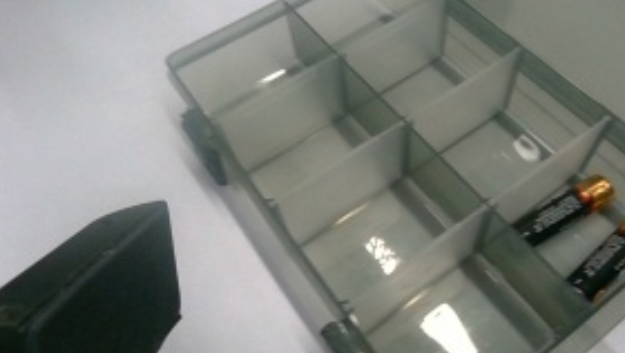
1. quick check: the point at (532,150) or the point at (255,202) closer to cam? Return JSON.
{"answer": "point at (255,202)"}
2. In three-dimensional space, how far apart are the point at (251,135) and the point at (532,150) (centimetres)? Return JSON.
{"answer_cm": 13.2}
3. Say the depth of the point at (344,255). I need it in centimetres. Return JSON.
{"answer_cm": 21.0}
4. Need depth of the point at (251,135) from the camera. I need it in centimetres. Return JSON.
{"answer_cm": 22.3}
